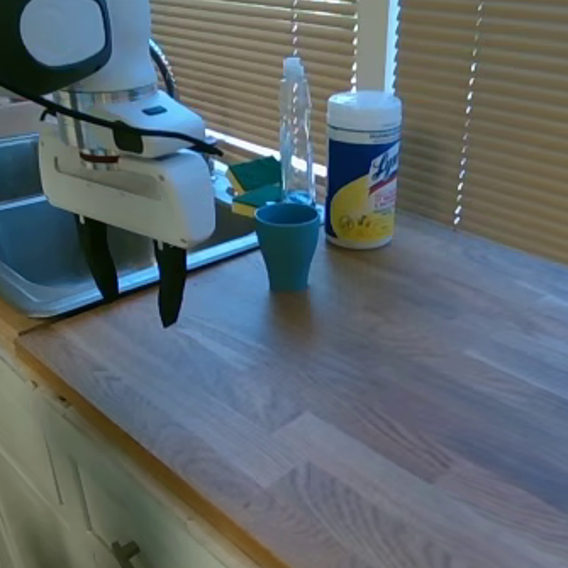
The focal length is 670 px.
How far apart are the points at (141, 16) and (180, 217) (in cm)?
15.7
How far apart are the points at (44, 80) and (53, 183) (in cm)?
19.5
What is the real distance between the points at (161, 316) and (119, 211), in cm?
10.6
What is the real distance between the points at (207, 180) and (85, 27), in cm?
14.5
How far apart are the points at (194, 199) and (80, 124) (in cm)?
10.8
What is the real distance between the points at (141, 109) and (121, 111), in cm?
1.7
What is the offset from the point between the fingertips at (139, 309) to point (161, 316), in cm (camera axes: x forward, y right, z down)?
-3.5, 3.0, 0.8
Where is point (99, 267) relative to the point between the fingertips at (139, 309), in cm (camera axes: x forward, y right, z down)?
-1.0, -3.8, -4.2
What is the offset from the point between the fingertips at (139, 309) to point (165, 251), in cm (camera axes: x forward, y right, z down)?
-8.0, 4.3, -4.7
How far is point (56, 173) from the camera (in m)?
0.628
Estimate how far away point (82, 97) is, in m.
0.526
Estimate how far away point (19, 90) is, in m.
0.455
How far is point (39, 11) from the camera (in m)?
0.432
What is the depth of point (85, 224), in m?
0.648
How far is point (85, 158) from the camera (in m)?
0.573
